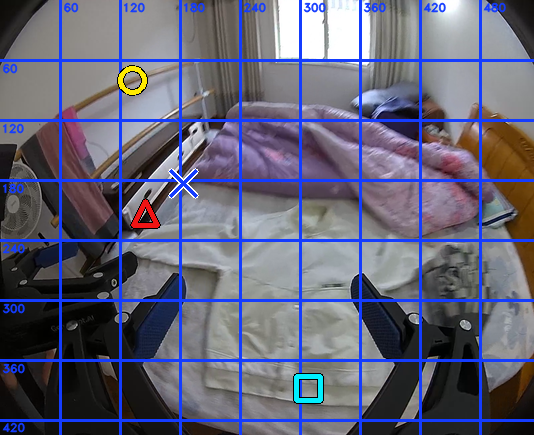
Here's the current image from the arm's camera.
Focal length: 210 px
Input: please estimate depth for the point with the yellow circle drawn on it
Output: Roughly 1.05 meters from the viewpoint.
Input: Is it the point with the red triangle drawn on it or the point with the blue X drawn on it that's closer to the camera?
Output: I'd say the point with the blue X drawn on it.
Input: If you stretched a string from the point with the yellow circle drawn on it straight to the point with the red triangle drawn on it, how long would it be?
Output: 1.10 meters or so.
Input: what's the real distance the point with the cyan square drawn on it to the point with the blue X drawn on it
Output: I get 0.97 meters.
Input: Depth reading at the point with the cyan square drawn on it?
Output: The camera is 0.36 meters from the point with the cyan square drawn on it.
